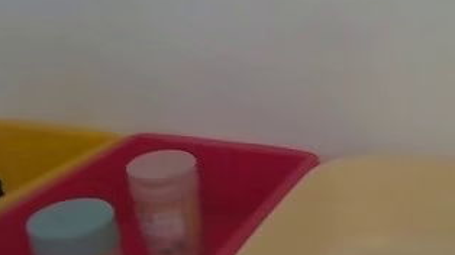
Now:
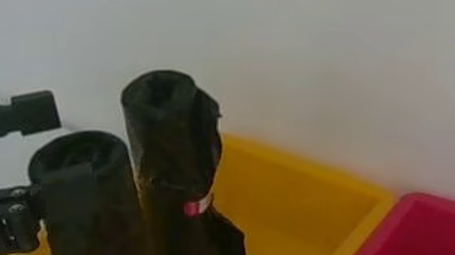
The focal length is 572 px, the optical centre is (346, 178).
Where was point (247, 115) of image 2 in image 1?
[13, 104]
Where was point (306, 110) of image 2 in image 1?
[56, 89]
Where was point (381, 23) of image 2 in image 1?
[92, 8]
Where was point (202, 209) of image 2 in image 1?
out of view
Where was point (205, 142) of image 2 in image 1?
out of view
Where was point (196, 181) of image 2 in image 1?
out of view
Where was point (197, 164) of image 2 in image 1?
out of view
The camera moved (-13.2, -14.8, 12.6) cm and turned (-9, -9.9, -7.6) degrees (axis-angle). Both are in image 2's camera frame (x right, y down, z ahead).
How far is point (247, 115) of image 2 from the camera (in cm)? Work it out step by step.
Match in image 1: (13, 104)
Lens distortion: small
With the camera's turn undone = (13, 104) rotated by (9, 9.9, 7.6) degrees = (142, -16)
Disparity in y = -16 - 115 = -131 px
Pixels from centre = -16 - 178 = -194 px
Depth = (focal length · move down - pixels from centre · move ahead) / disparity = (572 · (-14.8) - (-194) · 12.6) / (-131) = (-8465.6 - (-2444.4)) / (-131) = -6021.2 / (-131) = 46.0 cm
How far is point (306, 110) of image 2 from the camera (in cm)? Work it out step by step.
Match in image 1: (56, 89)
Lens distortion: small
With the camera's turn undone = (56, 89) rotated by (9, 9.9, 7.6) degrees = (182, -27)
Disparity in y = -27 - 110 = -137 px
Pixels from centre = -27 - 178 = -205 px
Depth = (focal length · move down - pixels from centre · move ahead) / disparity = (572 · (-14.8) - (-205) · 12.6) / (-137) = (-8465.6 - (-2583)) / (-137) = -5882.6 / (-137) = 42.9 cm
